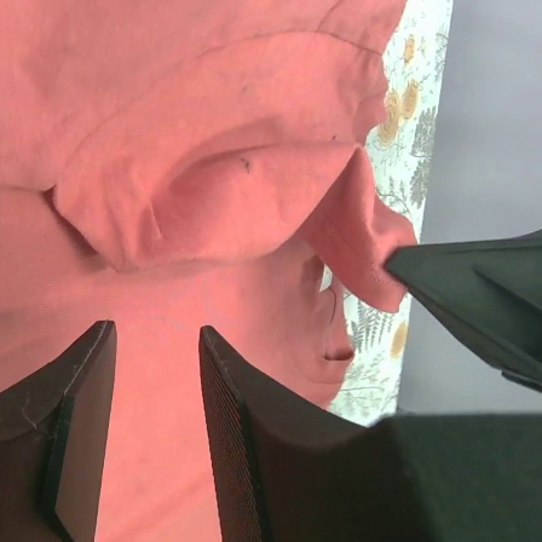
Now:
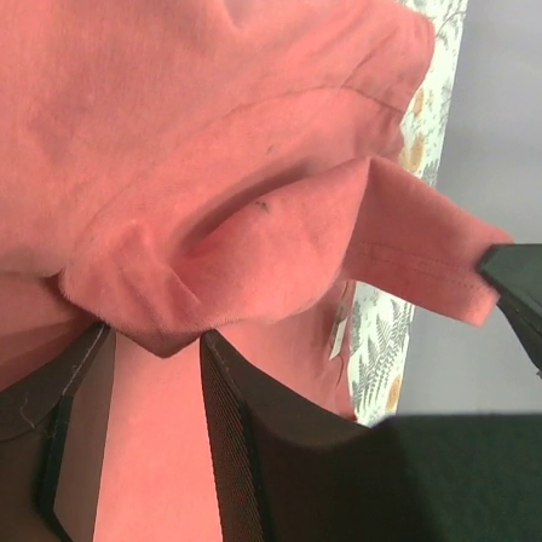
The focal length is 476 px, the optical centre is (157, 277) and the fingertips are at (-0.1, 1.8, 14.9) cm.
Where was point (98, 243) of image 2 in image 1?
[85, 166]
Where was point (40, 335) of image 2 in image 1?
[37, 240]
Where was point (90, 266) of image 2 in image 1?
[79, 187]
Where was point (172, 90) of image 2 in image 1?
[140, 31]
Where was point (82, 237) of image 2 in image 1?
[72, 160]
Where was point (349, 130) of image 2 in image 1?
[328, 72]
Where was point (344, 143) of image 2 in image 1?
[323, 85]
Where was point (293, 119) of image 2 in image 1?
[264, 61]
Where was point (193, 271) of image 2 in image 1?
[165, 208]
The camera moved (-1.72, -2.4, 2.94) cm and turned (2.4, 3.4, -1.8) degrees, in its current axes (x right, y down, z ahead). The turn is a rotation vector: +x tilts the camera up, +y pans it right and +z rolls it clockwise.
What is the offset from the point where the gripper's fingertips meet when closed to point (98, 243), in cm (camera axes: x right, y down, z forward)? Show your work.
Match in image 1: (85, 166)
Lens distortion: small
Corrected for the turn = (85, 166) rotated by (-2.4, -3.4, 1.8) degrees = (60, 183)
Parallax in y = 183 - 243 = -60 px
Pixels from centre = 183 - 277 = -94 px
Depth = (focal length * move down - pixels from centre * move ahead) / parallax = (476 * (-2.4) - (-94) * 2.94) / (-60) = (-1142.4 - (-276.36)) / (-60) = -866.04 / (-60) = 14.4 cm
Right of the camera = (x - centre x) * depth / focal length = (98 - 157) * 14.4 / 476 = -1.8 cm
Down from the camera = (y - centre y) * depth / focal length = (243 - 277) * 14.4 / 476 = -1.0 cm
From the fingertips = (right, down, depth) - fingertips = (-1.8, -1.0, 14.4) - (-0.1, 1.8, 14.9) = (-1.7, -2.8, -0.5) cm
Between the fingers? no
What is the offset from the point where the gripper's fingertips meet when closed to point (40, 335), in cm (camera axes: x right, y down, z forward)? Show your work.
Match in image 1: (37, 240)
Lens distortion: small
Corrected for the turn = (37, 240) rotated by (-2.4, -3.4, 1.8) degrees = (8, 255)
Parallax in y = 255 - 335 = -80 px
Pixels from centre = 255 - 277 = -22 px
Depth = (focal length * move down - pixels from centre * move ahead) / parallax = (476 * (-2.4) - (-22) * 2.94) / (-80) = (-1142.4 - (-64.68)) / (-80) = -1077.72 / (-80) = 13.5 cm
Right of the camera = (x - centre x) * depth / focal length = (40 - 157) * 13.5 / 476 = -3.3 cm
Down from the camera = (y - centre y) * depth / focal length = (335 - 277) * 13.5 / 476 = 1.6 cm
From the fingertips = (right, down, depth) - fingertips = (-3.3, 1.6, 13.5) - (-0.1, 1.8, 14.9) = (-3.2, -0.2, -1.4) cm
Between the fingers? maybe
